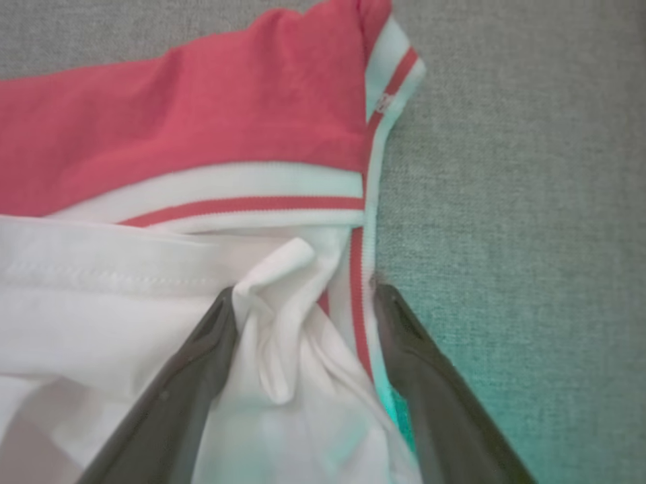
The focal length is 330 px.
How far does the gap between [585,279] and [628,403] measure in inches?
1.57

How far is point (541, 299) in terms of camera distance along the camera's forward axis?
4.08 inches

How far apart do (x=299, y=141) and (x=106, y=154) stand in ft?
0.197

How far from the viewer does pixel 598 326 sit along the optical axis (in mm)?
103

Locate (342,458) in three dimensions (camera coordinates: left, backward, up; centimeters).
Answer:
(-0.6, -8.6, -5.9)

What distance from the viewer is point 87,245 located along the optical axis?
94 mm

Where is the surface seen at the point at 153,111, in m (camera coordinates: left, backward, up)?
(0.052, -0.102, 0.040)

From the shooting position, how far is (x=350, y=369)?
0.091 m

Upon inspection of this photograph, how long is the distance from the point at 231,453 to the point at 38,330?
2.66 inches

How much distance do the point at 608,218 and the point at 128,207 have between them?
0.150 m

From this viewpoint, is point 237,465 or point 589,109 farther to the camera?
point 589,109

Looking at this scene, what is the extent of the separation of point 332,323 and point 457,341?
3.8cm

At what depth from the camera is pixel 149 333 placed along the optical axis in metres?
0.090

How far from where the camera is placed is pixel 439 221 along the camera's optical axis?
0.107 meters

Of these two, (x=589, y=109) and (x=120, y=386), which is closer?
(x=120, y=386)

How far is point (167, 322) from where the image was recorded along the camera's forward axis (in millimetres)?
92

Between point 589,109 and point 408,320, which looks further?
point 589,109

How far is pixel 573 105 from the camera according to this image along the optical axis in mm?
118

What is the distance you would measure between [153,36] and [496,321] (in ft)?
0.492

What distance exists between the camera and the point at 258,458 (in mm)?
87

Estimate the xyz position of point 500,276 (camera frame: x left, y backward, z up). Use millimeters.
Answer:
(-54, -104, -11)
